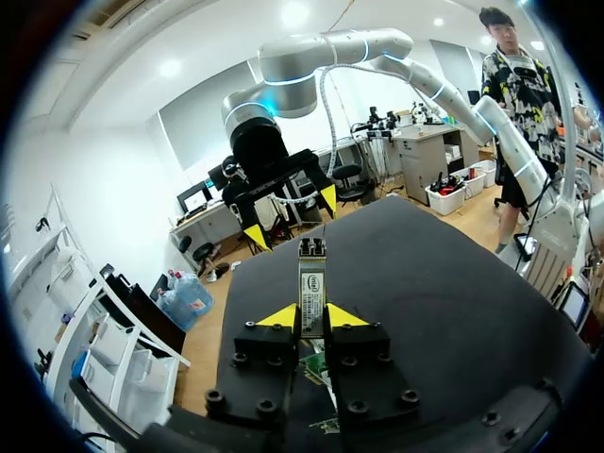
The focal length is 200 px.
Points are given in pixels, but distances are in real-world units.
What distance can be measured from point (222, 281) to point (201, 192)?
1.41 m

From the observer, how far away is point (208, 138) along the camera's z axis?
96.92 inches

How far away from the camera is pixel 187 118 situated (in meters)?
2.24

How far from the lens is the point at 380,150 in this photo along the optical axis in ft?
8.47

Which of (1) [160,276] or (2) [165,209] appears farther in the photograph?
(2) [165,209]

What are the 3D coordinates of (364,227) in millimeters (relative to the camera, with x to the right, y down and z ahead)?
(168, -9, 609)

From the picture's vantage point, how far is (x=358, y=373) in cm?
6.1

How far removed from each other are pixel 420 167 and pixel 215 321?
2465 millimetres

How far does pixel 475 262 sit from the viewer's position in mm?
324

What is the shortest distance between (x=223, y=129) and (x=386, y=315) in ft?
10.02

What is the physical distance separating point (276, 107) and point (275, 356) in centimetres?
39.7

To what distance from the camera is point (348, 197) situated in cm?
191.9

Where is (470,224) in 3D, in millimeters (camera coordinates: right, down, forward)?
(1422, -60, 1356)

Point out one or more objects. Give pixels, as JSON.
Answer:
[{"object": "optical module", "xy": [312, 276]}]

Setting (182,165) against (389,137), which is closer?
(389,137)

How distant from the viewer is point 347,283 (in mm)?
447

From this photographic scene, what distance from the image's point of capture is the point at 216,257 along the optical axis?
2.77 m

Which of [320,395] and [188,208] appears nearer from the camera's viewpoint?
[320,395]
